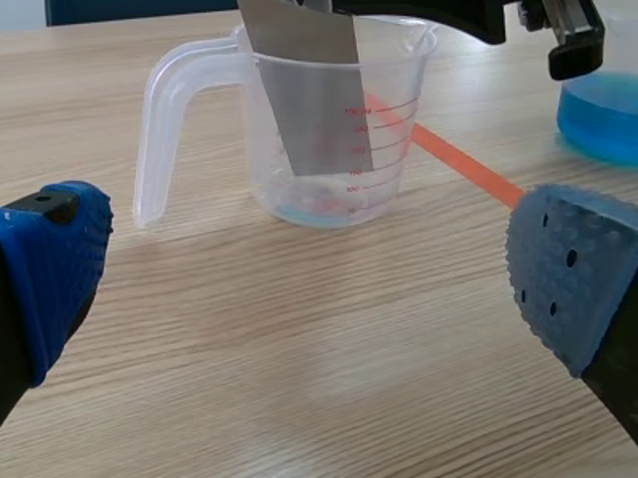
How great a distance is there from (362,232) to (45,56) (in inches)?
13.63

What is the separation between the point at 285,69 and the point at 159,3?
1.637 feet

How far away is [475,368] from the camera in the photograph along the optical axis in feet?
0.798

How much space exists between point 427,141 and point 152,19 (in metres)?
0.344

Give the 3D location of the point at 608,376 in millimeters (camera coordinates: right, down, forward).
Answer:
(45, 22, 105)

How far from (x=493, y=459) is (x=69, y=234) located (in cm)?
16.0

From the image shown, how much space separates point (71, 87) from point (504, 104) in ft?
1.043

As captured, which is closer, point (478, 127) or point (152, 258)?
point (152, 258)

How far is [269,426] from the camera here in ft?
0.694

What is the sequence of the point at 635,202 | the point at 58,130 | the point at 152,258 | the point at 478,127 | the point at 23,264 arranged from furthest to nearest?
the point at 478,127
the point at 58,130
the point at 635,202
the point at 152,258
the point at 23,264

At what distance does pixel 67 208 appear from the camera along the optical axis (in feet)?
0.343

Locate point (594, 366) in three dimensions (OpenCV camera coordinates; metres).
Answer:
(0.044, 0.021, 0.107)

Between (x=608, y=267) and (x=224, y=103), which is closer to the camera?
(x=608, y=267)

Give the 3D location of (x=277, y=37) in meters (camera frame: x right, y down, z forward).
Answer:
(-0.017, -0.079, 0.245)

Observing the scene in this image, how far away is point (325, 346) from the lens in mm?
245

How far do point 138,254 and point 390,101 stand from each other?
0.131 m

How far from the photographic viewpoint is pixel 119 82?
18.16 inches

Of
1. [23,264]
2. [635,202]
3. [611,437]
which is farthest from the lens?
[635,202]

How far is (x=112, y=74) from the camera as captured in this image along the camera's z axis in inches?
18.65

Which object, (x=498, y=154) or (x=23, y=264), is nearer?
(x=23, y=264)

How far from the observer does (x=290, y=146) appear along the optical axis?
279 millimetres

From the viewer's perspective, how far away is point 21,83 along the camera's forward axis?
0.446m

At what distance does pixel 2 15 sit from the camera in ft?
4.149
